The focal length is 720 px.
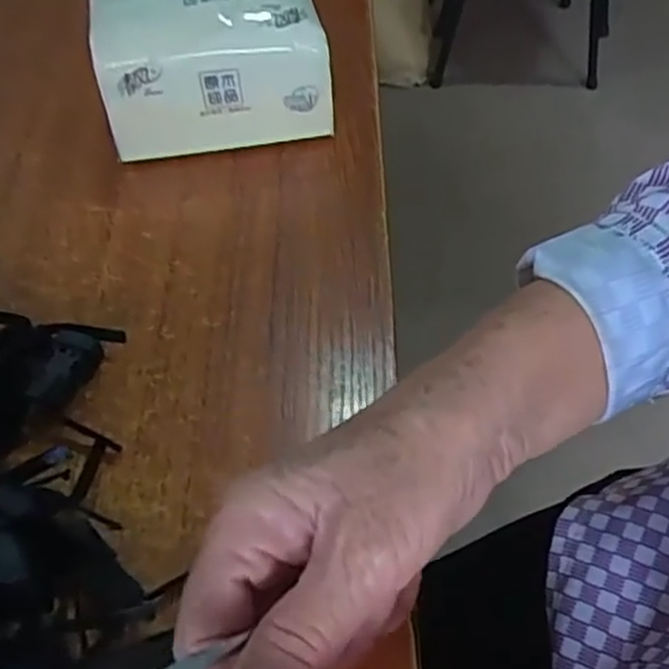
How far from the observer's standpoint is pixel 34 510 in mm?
270

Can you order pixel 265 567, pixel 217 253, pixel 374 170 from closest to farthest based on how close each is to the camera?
pixel 265 567
pixel 217 253
pixel 374 170

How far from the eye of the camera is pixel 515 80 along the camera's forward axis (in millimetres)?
1586

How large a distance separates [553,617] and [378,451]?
0.823 feet

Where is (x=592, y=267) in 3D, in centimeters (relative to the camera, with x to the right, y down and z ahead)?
(9.8, -2.5, 27.0)

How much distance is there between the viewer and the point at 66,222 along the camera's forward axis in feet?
1.453

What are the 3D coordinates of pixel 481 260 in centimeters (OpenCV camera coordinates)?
(38.2, -19.0, 186.9)

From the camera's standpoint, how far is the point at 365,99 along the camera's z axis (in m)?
0.509

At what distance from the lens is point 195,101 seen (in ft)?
1.480

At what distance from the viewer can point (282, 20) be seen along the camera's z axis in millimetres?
441

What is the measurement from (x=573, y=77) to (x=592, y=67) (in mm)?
47

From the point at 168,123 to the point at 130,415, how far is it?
0.194 metres

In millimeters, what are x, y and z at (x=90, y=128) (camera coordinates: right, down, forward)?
(-157, -132, 506)

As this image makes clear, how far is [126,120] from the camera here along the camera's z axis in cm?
45.2

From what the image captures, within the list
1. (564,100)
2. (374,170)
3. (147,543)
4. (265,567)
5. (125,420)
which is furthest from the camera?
(564,100)

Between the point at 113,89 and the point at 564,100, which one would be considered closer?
the point at 113,89

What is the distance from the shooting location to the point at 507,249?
187.4 centimetres

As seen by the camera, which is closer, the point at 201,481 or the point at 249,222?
the point at 201,481

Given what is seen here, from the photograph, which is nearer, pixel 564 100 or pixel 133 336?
pixel 133 336

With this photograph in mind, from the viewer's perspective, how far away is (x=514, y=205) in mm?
1816

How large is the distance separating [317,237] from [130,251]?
0.105m

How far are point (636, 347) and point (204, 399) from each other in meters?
0.200

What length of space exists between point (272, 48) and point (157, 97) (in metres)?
0.072
